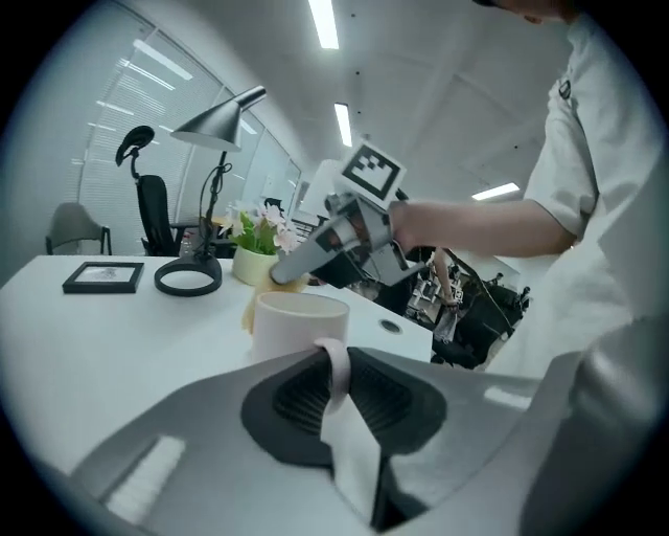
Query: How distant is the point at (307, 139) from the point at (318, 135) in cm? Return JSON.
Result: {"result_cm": 36}
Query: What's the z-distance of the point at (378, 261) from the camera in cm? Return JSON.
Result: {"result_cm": 18}
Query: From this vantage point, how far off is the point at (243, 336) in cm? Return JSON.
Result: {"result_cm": 20}
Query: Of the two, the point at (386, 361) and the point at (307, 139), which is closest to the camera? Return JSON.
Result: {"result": "point at (386, 361)"}
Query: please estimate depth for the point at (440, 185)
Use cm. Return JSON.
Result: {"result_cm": 323}
